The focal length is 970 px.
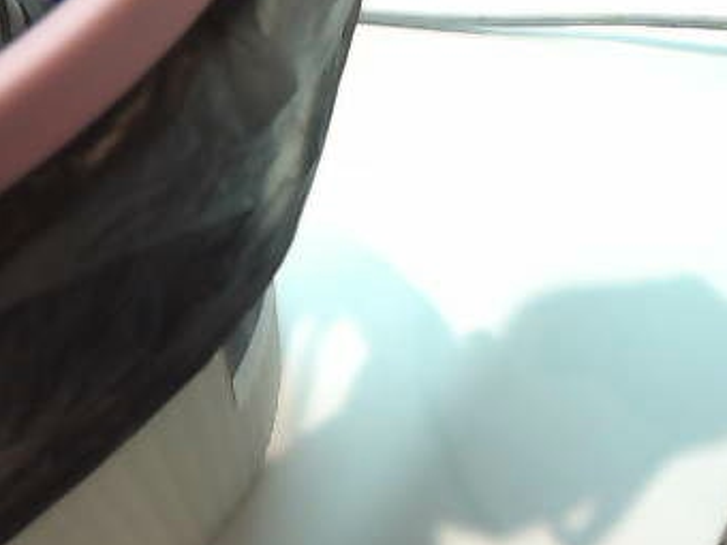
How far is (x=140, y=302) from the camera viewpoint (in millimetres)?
186

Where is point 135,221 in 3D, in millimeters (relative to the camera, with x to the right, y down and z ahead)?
(-37, -8, 154)

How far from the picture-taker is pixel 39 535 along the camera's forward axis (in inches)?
9.84

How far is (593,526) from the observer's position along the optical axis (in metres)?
0.354

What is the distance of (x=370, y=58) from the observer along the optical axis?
481 mm

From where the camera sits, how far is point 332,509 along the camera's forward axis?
0.361 meters

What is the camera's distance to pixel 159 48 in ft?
0.435

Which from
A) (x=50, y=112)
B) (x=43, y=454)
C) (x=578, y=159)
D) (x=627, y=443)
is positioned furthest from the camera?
(x=578, y=159)

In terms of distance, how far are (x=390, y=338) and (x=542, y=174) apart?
107 mm

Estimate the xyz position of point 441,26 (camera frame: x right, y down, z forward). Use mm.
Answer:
(40, -125, 489)

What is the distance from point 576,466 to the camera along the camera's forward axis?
14.40 inches

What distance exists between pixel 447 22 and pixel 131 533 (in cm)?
30.9

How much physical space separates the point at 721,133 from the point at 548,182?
0.083 meters

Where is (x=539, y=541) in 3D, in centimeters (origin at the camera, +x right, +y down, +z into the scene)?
(6.2, 9.5, 35.2)

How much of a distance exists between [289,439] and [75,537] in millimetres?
123

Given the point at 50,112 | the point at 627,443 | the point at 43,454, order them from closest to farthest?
the point at 50,112 < the point at 43,454 < the point at 627,443

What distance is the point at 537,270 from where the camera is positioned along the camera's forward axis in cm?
41.1

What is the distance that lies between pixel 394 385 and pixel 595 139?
0.502 ft

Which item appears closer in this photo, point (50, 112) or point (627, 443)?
point (50, 112)

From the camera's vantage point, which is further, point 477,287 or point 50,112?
point 477,287

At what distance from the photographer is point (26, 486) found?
0.203 metres

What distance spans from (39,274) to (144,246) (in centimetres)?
2.6

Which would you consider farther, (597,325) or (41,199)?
(597,325)
